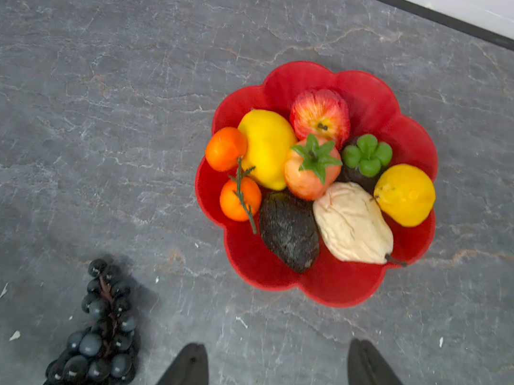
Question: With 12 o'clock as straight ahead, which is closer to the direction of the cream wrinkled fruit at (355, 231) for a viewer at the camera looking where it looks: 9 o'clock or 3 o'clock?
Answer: 3 o'clock

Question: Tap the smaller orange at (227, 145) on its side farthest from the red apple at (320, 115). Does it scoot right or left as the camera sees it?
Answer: Right

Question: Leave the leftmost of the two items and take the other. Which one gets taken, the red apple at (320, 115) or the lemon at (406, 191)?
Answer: The lemon

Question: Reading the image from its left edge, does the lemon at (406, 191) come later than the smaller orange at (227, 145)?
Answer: Yes

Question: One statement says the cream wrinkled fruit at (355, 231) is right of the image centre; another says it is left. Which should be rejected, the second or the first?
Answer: The second

